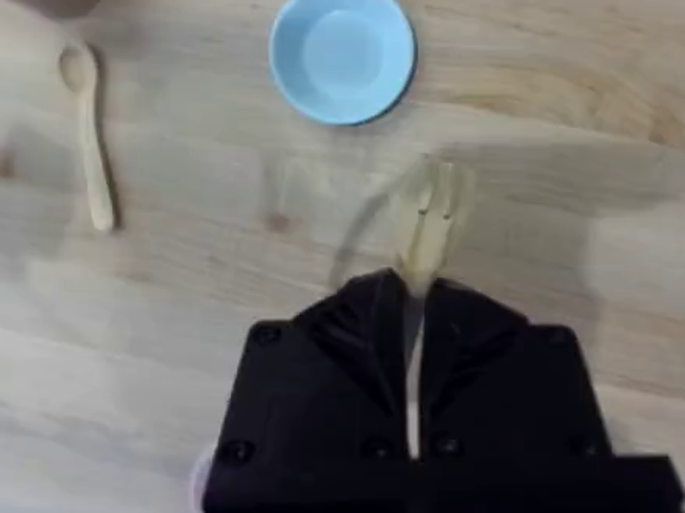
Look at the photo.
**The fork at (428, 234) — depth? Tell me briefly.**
It's about 206 mm away.

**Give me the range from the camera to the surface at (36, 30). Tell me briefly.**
351 mm.

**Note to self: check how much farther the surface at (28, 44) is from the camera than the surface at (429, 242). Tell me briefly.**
I'd say 147 mm.

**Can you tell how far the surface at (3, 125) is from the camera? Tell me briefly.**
I'd say 360 mm.

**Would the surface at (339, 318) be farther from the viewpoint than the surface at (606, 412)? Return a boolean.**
False

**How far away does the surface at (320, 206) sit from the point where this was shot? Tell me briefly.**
Approximately 330 mm.

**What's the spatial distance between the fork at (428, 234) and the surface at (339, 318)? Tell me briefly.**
approx 62 mm

